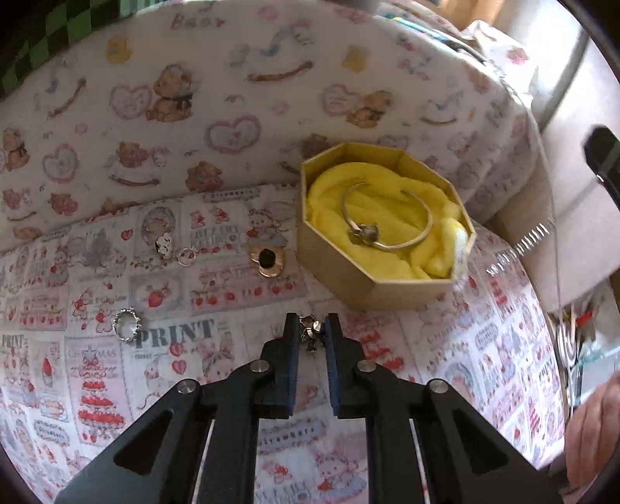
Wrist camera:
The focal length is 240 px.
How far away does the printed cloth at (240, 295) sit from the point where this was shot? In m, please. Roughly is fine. Its depth is about 0.14 m.
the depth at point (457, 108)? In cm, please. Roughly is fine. Point (457, 108) sits about 14 cm away.
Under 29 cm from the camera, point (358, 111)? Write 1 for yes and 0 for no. 1
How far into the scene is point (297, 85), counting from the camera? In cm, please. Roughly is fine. Looks like 11 cm.
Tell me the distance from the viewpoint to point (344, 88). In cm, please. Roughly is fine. Approximately 12 cm.
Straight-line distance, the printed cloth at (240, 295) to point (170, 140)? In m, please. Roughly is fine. Best guess: 0.11 m.
